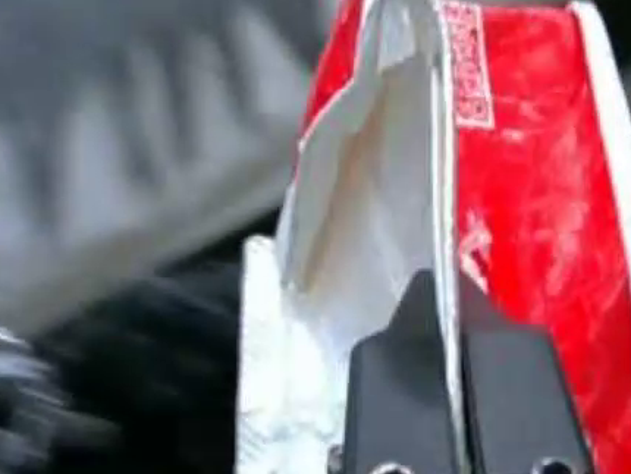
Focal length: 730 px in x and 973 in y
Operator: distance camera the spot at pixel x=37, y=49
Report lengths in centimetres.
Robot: 60.3 centimetres
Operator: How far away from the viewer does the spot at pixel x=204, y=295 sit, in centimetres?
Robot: 34.6 centimetres
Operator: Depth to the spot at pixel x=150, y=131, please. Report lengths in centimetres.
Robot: 64.4 centimetres
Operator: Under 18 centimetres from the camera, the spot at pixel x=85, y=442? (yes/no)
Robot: no
